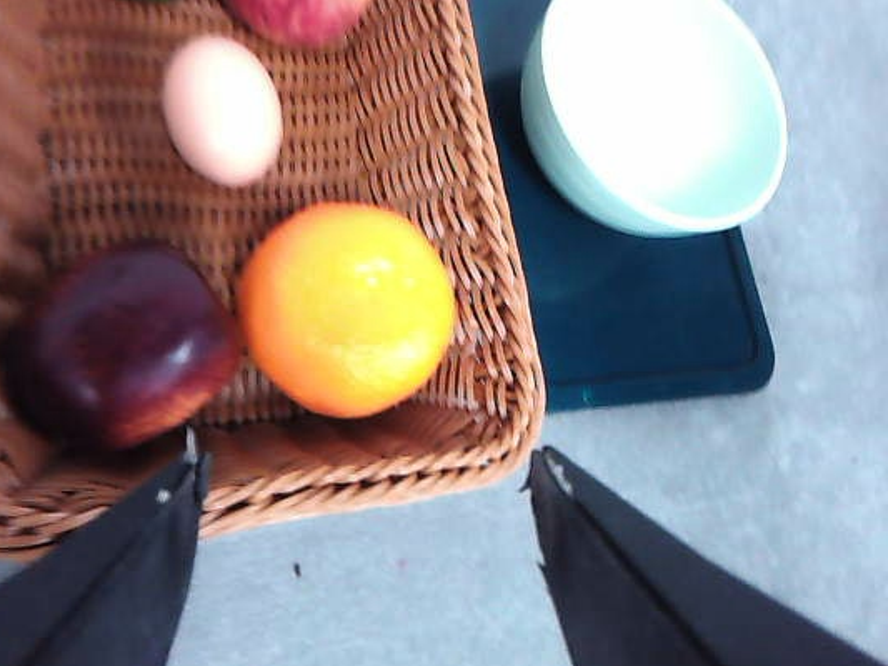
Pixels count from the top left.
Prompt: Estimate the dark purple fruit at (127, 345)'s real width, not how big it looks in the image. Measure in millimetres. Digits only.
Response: 66

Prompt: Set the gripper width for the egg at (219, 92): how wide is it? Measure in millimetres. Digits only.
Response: 43

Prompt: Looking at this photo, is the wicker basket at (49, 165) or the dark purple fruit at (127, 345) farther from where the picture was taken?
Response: wicker basket

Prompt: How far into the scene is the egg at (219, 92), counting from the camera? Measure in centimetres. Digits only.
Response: 28

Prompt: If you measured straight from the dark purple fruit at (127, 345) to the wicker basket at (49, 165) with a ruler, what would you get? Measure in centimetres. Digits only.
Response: 10

